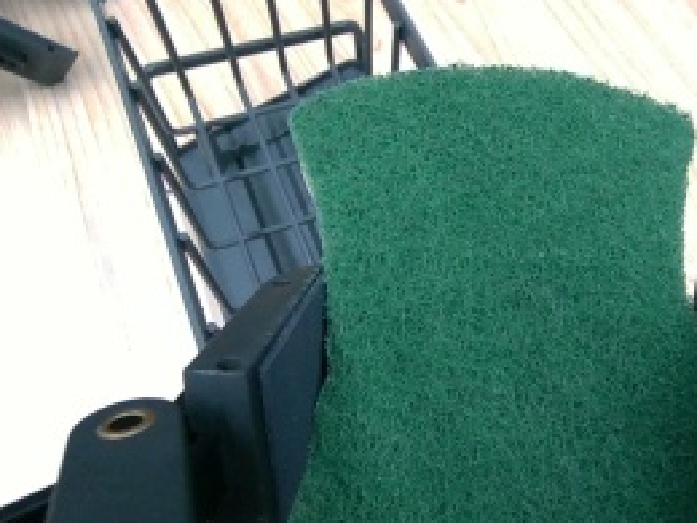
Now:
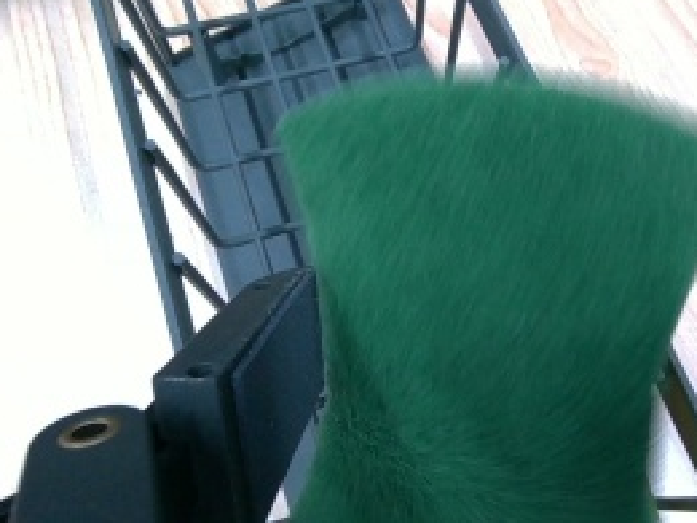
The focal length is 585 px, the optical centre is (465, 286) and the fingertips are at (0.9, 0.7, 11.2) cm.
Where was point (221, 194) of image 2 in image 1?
[229, 269]
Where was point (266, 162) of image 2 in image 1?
[266, 239]
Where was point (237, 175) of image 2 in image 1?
[243, 251]
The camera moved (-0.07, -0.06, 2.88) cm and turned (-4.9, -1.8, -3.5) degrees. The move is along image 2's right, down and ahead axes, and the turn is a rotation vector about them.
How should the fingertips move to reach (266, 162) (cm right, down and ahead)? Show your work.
Match in image 1: (266, 239)
Lens distortion: small
Corrected for the turn = (266, 239) rotated by (4.9, 1.8, 3.5) degrees = (289, 177)
Shift in x = 289 - 266 = 23 px
Pixels from centre = 289 - 465 = -176 px
Depth = (focal length × move right - pixels from centre × move ahead) / shift = (585 × (-0.07) - (-176) × 2.88) / 23 = (-40.95 - (-506.88)) / 23 = 465.93 / 23 = 20.3 cm
Right of the camera = (x - centre x) × depth / focal length = (266 - 465) × 20.3 / 585 = -6.9 cm
Down from the camera = (y - centre y) × depth / focal length = (162 - 286) × 20.3 / 585 = -4.3 cm
Offset = (right, down, depth) - fingertips = (-6.9, -4.3, 20.3) - (0.9, 0.7, 11.2) = (-7.8, -5.0, 9.1) cm
Between the fingers? no
